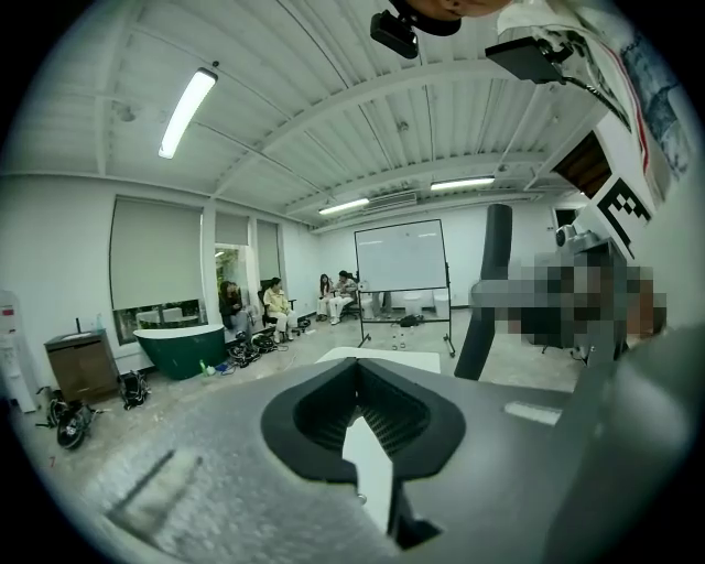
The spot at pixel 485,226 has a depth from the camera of 3.091 m.
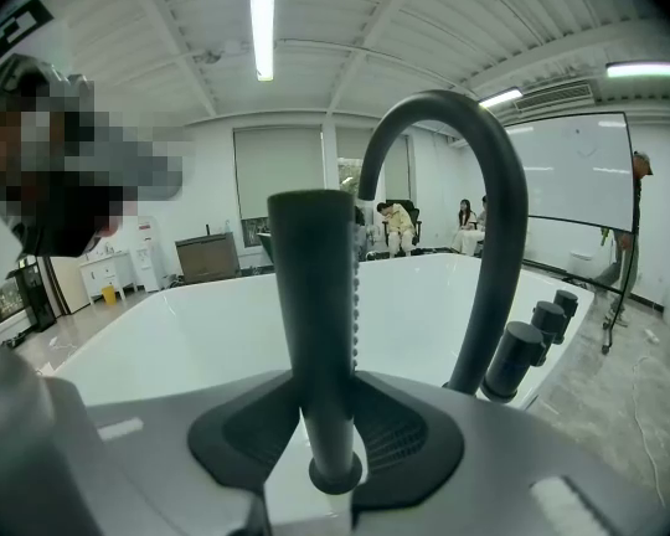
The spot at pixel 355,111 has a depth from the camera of 2.646 m.
